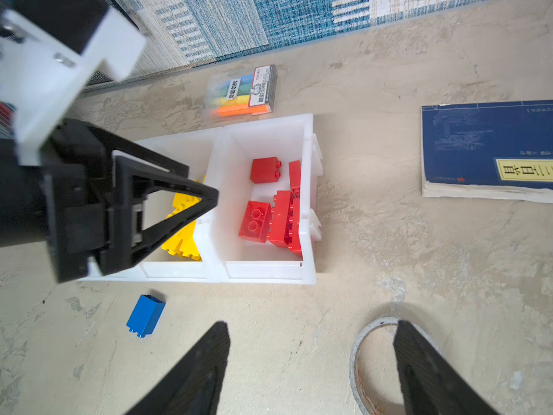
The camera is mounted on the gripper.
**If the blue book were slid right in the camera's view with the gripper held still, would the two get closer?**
no

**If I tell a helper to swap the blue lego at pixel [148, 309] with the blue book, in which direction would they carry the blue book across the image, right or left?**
left

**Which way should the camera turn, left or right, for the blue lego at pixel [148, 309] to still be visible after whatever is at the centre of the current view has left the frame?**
left

